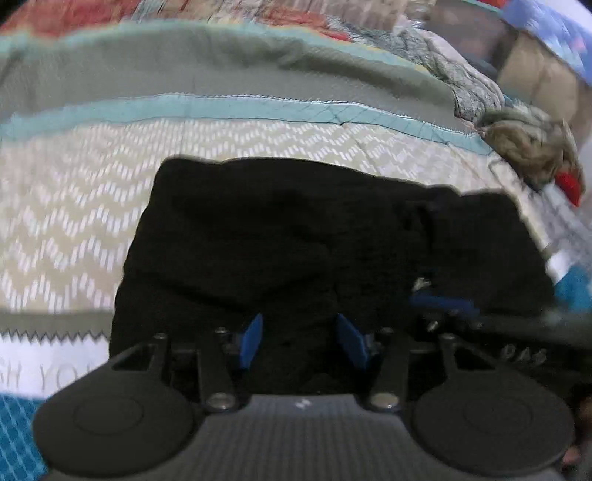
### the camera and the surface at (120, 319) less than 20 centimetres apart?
yes

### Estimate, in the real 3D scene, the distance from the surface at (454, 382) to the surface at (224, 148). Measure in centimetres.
29.2 centimetres

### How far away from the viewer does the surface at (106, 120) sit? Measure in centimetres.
27.0 centimetres

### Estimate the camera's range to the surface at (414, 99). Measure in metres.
0.575 metres

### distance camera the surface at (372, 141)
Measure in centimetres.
35.6 centimetres

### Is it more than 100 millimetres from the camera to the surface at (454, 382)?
no

